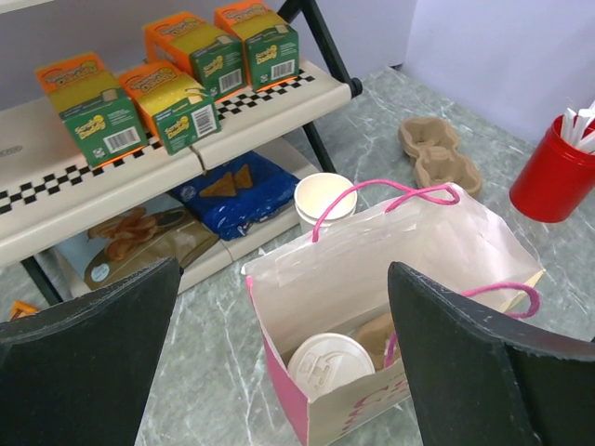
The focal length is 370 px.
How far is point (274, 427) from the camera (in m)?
0.45
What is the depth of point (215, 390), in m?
0.48
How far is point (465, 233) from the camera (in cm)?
34.5
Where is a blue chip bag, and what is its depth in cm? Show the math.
Position in the image: (244, 190)
Edges: (201, 218), (275, 164)
Size in the image = sqrt((275 - 201)^2 + (218 - 164)^2) = 92 px
Real size: about 16.3 cm
Depth = focal length * real size / size in the image = 370 * 16.3 / 92 = 65.6 cm
